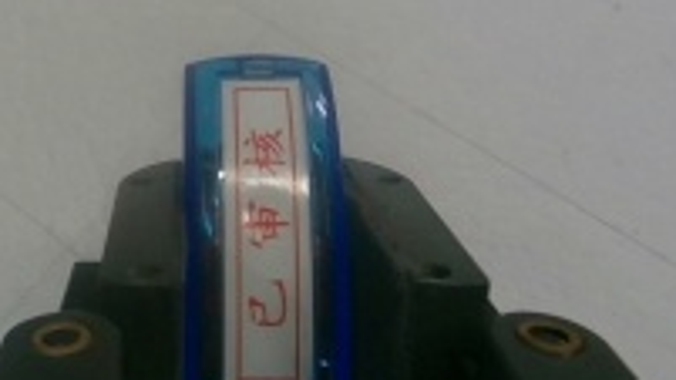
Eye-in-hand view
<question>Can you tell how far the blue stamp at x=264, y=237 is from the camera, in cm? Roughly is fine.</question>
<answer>Somewhere near 9 cm.</answer>
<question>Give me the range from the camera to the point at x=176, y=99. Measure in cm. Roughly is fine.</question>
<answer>21 cm from the camera.</answer>
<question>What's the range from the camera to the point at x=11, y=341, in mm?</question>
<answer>Somewhere near 66 mm.</answer>
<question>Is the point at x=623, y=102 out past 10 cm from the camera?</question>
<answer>Yes.</answer>
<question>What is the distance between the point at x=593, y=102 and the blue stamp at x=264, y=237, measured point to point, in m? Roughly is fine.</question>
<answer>It comes to 0.16 m.</answer>
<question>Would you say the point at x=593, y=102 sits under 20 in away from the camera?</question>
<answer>Yes.</answer>
